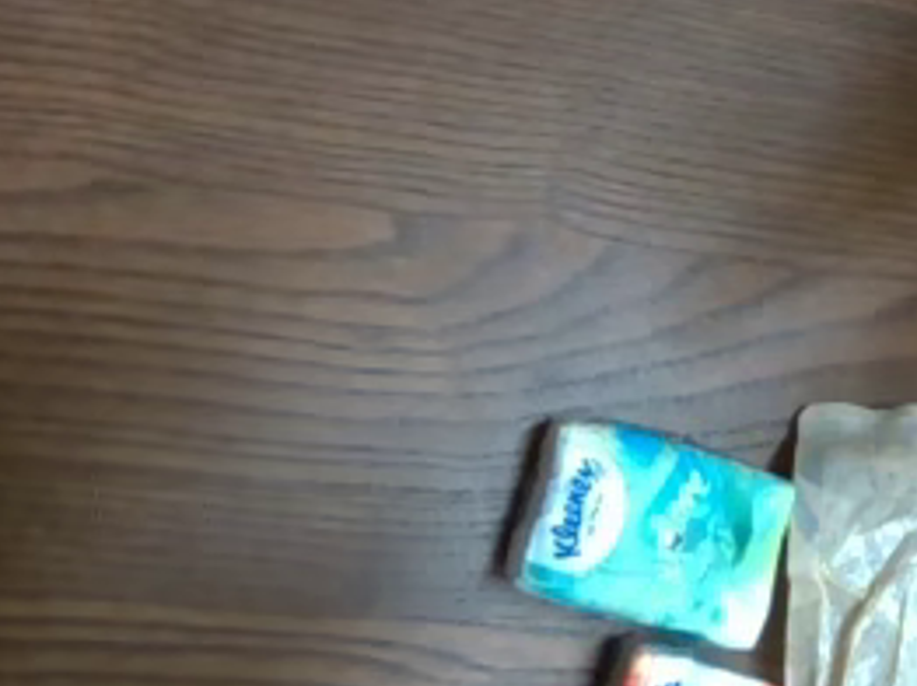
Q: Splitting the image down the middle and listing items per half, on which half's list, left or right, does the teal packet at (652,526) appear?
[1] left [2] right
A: 2
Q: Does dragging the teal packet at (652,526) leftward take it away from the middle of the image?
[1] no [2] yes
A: 1
